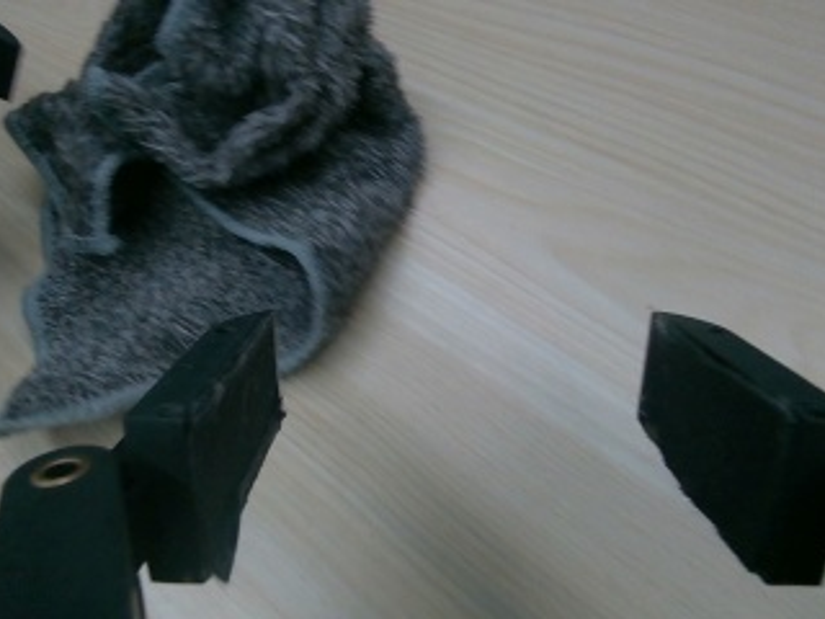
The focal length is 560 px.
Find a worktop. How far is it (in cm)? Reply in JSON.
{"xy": [663, 166], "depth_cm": 20.7}
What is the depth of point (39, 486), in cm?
6.1
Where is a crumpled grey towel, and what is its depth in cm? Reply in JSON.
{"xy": [215, 194], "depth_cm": 18.7}
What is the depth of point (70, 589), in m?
0.048
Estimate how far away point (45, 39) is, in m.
0.281
